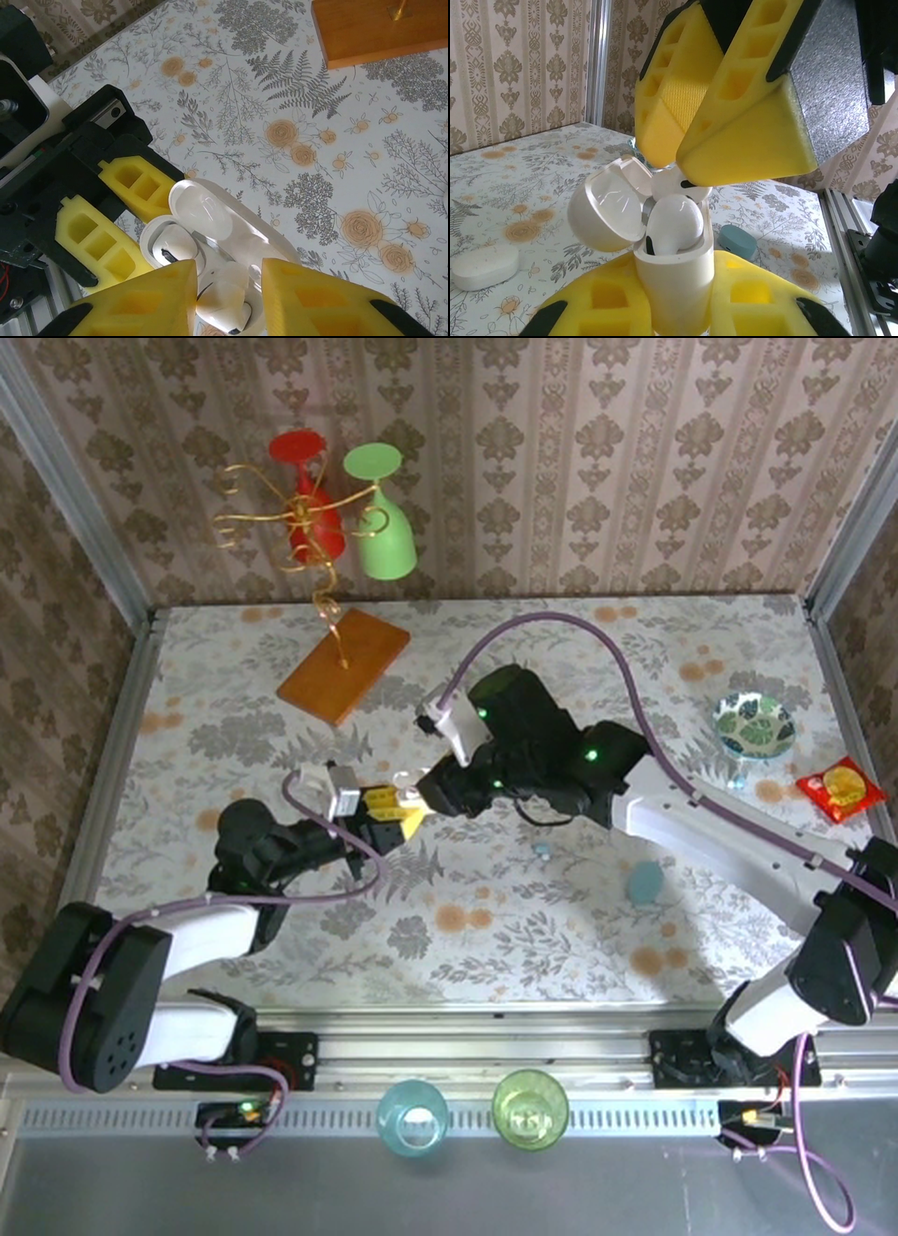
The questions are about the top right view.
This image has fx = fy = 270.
In the comparison between point (799, 257) and point (783, 169), the closer to the camera is point (783, 169).
In the comparison between point (538, 203) and point (628, 191), the closer to the camera is point (628, 191).
In the comparison between point (713, 108) and point (466, 217), the closer to the camera is point (713, 108).
In the comparison between the upright white charging case at (681, 280) and point (480, 81), the closer to the camera is the upright white charging case at (681, 280).
The upright white charging case at (681, 280) and point (466, 217) sit about 42.8 cm from each other.
